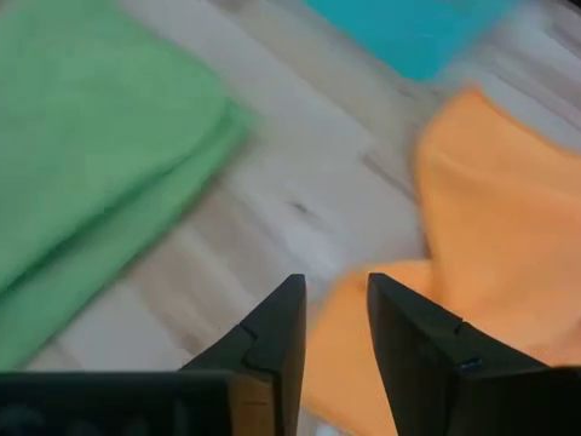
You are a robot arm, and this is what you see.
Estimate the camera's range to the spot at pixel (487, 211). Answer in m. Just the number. 0.218
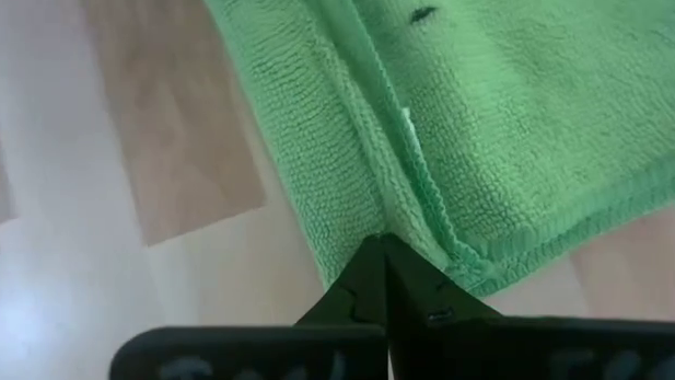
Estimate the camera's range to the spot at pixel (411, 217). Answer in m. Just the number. 0.103
